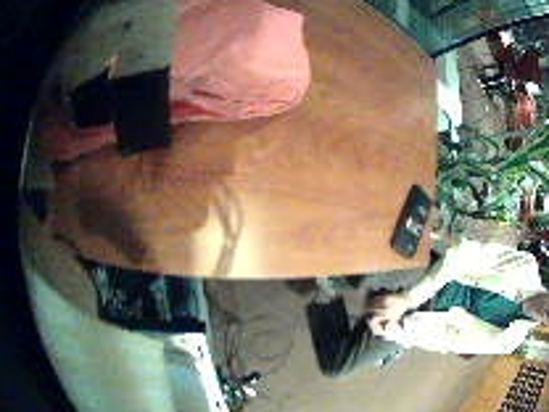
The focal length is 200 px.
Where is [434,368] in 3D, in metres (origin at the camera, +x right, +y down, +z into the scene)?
(1.572, 1.985, 1.349)

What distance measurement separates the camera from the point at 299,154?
0.29m

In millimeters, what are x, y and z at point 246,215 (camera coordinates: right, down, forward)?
(-37, 12, 279)

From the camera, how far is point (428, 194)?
36.3 cm

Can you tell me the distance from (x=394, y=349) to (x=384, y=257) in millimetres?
639

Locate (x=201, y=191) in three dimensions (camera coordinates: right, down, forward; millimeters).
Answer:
(-93, -18, 268)

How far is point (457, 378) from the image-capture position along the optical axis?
1.50 meters

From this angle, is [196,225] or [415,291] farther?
[415,291]

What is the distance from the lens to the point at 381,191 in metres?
0.33

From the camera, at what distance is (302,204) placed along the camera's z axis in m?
0.30

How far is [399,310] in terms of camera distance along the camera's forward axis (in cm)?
50.1

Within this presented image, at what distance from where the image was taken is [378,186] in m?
0.33

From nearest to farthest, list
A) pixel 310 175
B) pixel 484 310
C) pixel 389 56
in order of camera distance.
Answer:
pixel 310 175 < pixel 389 56 < pixel 484 310

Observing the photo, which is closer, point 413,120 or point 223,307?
point 413,120

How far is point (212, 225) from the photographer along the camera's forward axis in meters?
0.27

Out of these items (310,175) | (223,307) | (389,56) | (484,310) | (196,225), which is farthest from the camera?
(223,307)

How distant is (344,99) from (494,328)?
0.90 m

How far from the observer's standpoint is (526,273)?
0.27 meters

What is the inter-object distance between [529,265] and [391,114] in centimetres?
73.6

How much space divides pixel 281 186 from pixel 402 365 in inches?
81.13

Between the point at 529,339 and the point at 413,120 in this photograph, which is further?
the point at 529,339

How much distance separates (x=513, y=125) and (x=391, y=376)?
16.245 ft

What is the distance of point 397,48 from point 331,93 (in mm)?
270
